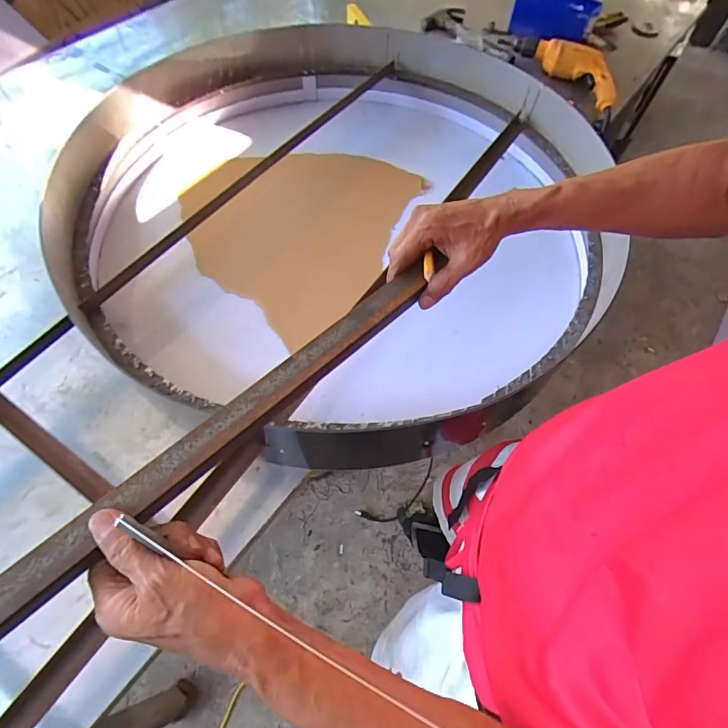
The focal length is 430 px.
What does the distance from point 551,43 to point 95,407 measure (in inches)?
53.18

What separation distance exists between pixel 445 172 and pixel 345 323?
2.778 feet

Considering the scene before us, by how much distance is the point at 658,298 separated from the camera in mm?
1772

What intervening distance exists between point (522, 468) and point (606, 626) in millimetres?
150

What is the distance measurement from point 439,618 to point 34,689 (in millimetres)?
424

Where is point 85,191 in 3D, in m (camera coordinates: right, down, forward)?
(-0.463, -0.286, 0.719)

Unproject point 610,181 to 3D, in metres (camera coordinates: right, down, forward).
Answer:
(0.227, -0.168, 0.399)

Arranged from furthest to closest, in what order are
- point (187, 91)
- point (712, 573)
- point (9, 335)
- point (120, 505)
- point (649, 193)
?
point (187, 91) > point (9, 335) > point (649, 193) > point (120, 505) > point (712, 573)

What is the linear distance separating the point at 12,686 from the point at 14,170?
35.27 inches

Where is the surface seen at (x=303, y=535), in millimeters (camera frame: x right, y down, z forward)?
(-178, 505, 1276)

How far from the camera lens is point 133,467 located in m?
0.603

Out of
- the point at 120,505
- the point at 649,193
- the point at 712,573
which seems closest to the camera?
the point at 712,573

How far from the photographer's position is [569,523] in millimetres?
301

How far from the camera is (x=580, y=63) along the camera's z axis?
1092 mm

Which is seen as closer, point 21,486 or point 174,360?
point 21,486

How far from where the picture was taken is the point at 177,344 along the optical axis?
72.1 cm

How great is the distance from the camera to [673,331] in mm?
1758

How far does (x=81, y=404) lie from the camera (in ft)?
2.106

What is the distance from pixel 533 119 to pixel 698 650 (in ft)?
3.314

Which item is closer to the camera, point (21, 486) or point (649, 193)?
point (649, 193)

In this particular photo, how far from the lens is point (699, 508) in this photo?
0.656 feet

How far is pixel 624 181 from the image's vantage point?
395mm

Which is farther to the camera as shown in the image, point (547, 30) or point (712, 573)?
point (547, 30)
